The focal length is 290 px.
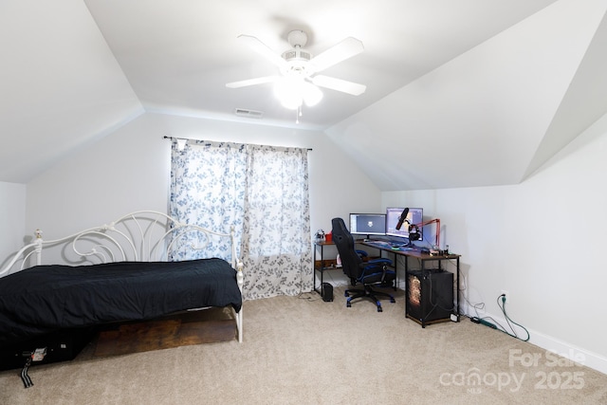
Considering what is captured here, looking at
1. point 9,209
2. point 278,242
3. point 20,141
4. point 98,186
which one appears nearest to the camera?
point 20,141

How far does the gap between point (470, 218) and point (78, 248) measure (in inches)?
177

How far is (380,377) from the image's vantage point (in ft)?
7.24

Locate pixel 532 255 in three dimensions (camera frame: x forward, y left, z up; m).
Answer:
(2.74, -2.13, -0.49)

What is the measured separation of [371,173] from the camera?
467 cm

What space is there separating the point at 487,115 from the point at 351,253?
199 centimetres

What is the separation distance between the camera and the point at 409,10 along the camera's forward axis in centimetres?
172

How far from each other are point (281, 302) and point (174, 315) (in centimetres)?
128

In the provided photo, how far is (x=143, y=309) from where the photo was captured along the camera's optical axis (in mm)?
2438

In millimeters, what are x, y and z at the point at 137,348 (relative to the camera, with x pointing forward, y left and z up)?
(2633, 1478, -1305)

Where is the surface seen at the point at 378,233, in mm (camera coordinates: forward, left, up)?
(4359, -1115, -463)

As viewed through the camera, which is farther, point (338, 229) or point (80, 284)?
point (338, 229)

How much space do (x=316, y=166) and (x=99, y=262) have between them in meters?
3.04

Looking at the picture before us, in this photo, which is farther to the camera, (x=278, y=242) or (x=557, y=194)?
(x=278, y=242)

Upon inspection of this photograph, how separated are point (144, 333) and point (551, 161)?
13.3 ft

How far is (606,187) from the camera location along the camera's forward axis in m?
2.23

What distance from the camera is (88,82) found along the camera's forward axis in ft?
7.44

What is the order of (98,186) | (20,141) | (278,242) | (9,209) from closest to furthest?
(20,141), (9,209), (98,186), (278,242)

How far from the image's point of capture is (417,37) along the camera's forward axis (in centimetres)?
199

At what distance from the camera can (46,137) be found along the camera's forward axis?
2547mm

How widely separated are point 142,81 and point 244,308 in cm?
271

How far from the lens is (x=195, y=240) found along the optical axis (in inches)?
148

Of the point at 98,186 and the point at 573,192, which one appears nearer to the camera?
the point at 573,192
